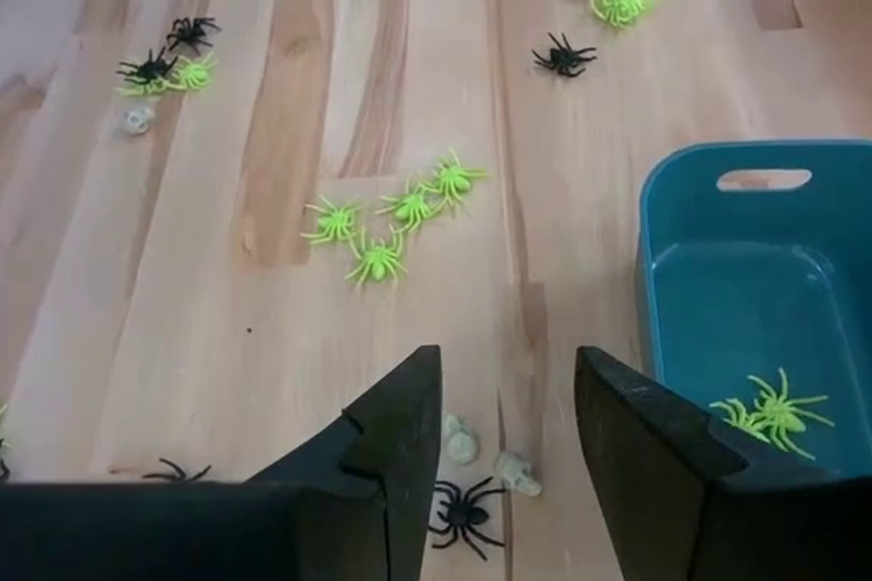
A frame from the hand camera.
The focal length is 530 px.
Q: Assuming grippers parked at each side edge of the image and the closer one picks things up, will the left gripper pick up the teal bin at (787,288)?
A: no
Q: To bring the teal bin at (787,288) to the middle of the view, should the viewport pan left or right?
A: right
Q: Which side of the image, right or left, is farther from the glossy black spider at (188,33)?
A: right
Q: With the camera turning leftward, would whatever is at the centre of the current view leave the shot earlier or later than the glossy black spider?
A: earlier
